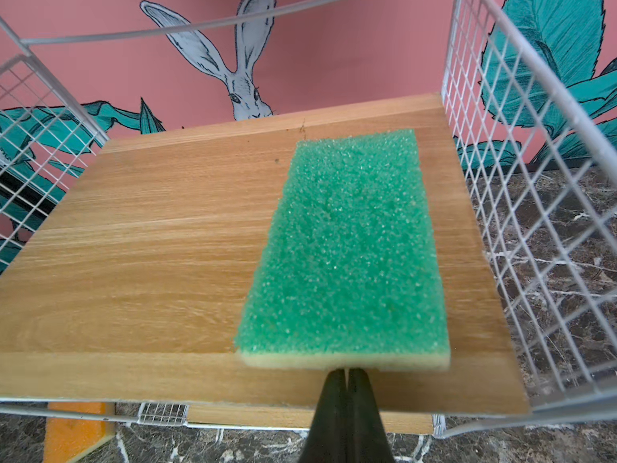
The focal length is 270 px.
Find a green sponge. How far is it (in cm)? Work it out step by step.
Pixel: (349, 248)
Opposite edges: (258, 266), (435, 247)
Span in the image = √((435 − 258)² + (266 − 247)²) = 178 px
True span ≈ 7.5 cm
Depth = focal length × true span ÷ span in the image = 270 × 7.5 ÷ 178 = 11.4 cm
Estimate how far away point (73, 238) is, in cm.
17.9
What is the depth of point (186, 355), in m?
0.125
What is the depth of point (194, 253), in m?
0.156
